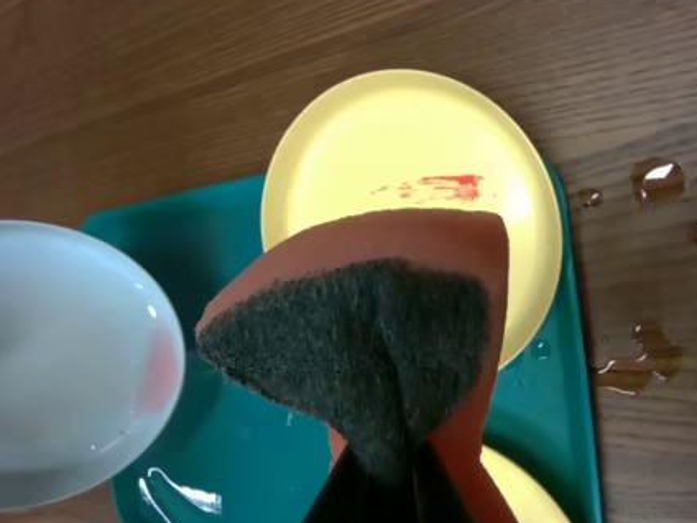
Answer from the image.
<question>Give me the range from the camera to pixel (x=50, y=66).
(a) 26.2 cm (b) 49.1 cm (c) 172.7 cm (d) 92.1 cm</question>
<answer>(b)</answer>
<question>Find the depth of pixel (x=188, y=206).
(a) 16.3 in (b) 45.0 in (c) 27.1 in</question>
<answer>(a)</answer>
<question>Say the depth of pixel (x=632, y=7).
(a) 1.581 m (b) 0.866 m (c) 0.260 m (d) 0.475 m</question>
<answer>(c)</answer>
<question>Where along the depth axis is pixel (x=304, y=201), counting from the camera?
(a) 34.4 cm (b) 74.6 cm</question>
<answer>(a)</answer>
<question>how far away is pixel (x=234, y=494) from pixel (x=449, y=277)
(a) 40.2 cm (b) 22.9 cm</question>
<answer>(a)</answer>
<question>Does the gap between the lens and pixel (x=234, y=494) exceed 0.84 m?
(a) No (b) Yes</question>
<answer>(a)</answer>
